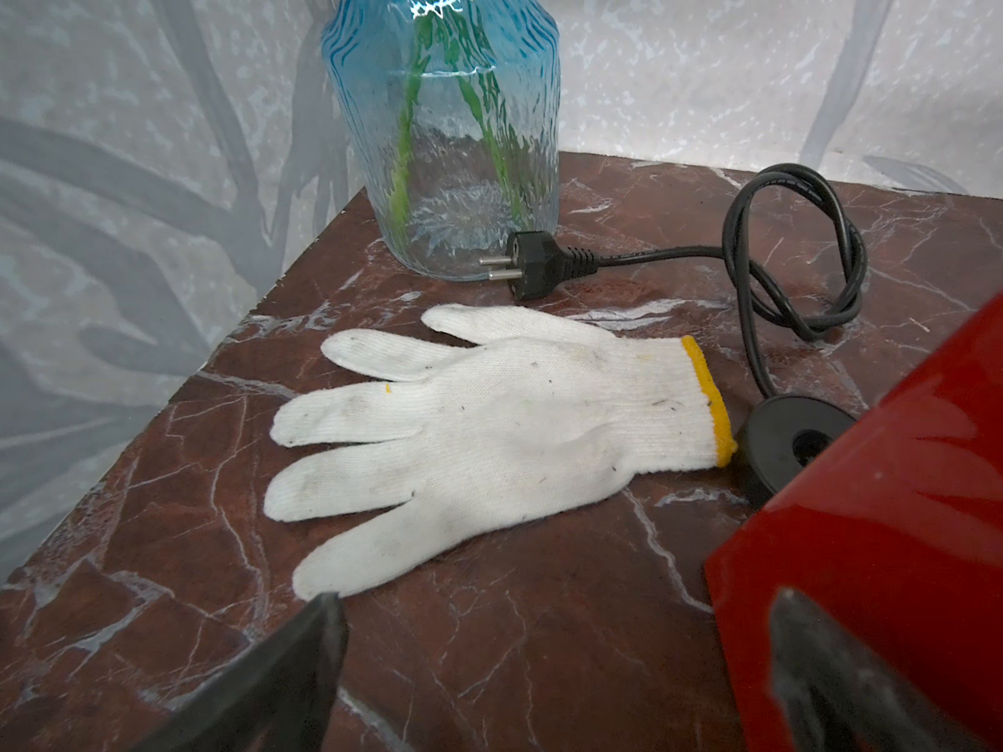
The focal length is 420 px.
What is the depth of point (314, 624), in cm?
8.4
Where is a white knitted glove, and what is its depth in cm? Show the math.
Position in the image: (503, 432)
Edges: (267, 490), (694, 342)
Span in pixels = √((694 - 267)² + (490 - 342)²) = 452 px
Physical span ≈ 21.0 cm
Depth = focal length · physical span / span in pixels = 420 · 21.0 / 452 = 19.5 cm
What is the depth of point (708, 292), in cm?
26.7
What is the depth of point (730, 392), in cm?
22.1
